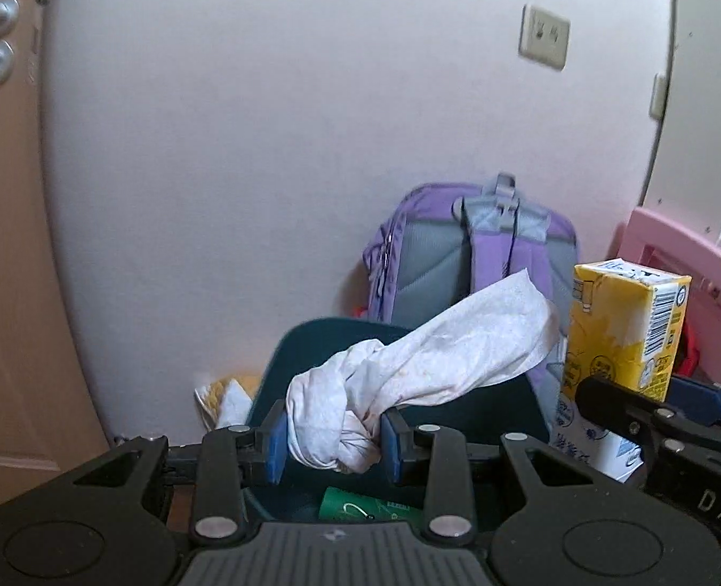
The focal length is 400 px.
The depth of point (333,219) exceeds that of point (184,117) by 104 mm.
Of point (176,395) and point (343,197), the camera is farther from point (176,395).
A string stretched from point (333,219) to point (472,7) would measure 389 mm.
